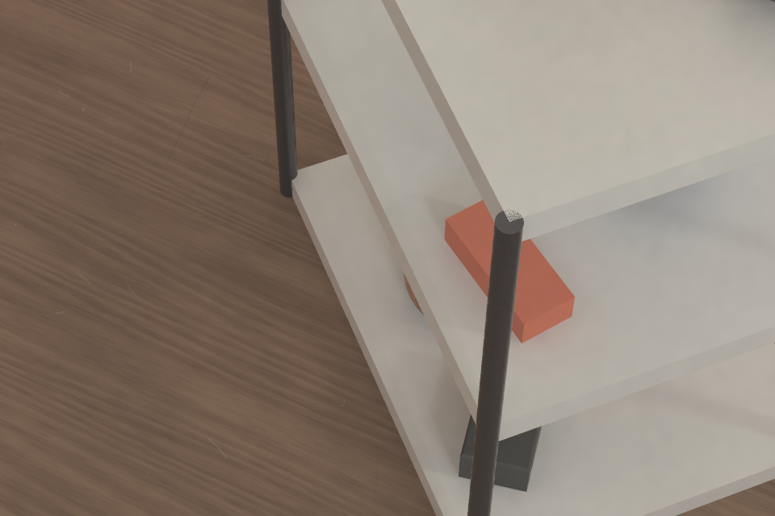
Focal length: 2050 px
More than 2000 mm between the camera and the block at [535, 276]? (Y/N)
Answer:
N.
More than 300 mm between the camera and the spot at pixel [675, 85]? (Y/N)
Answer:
Y.
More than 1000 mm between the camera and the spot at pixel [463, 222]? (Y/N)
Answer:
N.
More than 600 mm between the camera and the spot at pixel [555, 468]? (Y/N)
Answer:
Y.
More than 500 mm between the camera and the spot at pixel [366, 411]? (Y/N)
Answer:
Y.
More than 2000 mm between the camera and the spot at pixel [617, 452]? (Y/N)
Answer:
N.
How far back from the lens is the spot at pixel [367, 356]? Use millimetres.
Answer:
962
